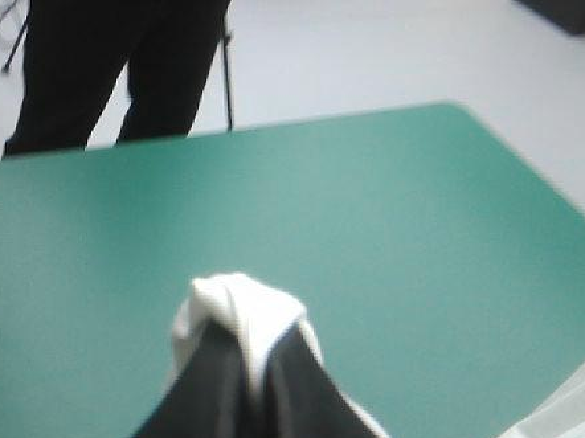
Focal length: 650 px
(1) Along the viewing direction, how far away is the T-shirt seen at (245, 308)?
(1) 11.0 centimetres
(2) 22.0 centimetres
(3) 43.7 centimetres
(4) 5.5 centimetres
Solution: (1)
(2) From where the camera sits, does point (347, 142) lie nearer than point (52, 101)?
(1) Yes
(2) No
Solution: (1)
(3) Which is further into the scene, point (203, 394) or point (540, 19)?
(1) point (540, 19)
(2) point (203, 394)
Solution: (1)
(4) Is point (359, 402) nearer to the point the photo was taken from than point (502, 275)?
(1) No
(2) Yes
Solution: (2)
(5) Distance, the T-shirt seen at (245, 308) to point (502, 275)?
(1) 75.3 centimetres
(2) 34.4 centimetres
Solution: (1)
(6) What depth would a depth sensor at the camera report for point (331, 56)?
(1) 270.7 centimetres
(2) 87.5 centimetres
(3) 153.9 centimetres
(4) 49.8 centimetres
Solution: (1)
